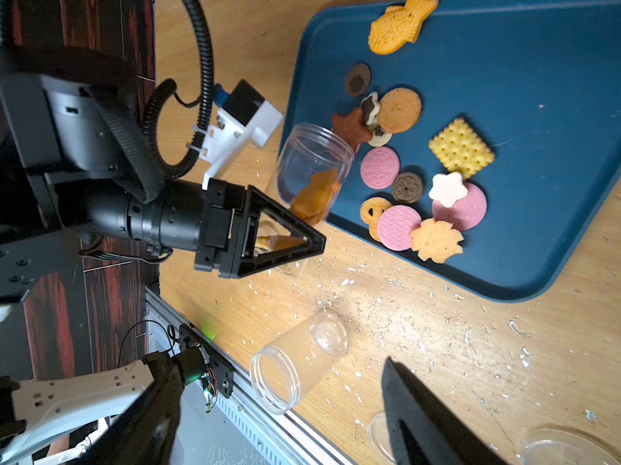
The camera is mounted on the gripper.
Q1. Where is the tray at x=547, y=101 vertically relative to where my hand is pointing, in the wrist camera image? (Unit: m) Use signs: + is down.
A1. -0.082

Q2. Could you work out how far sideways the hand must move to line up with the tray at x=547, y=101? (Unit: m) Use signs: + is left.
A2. -0.204

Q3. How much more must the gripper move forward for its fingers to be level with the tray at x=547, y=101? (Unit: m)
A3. 0.159

